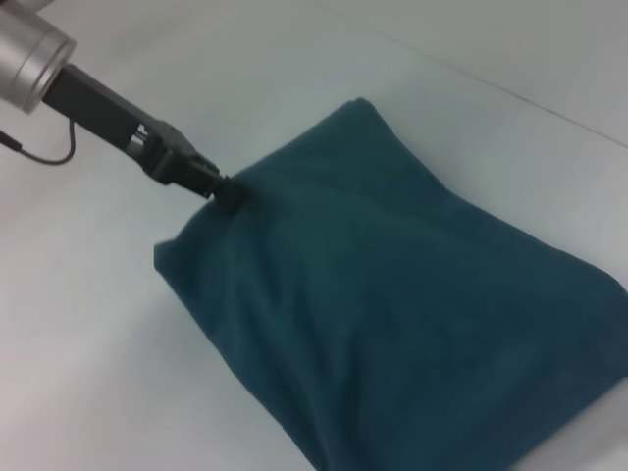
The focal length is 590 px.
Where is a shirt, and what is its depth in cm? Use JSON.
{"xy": [411, 315], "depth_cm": 40.2}
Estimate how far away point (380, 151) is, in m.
0.503
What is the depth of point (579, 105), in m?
0.490
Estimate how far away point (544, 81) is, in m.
0.513
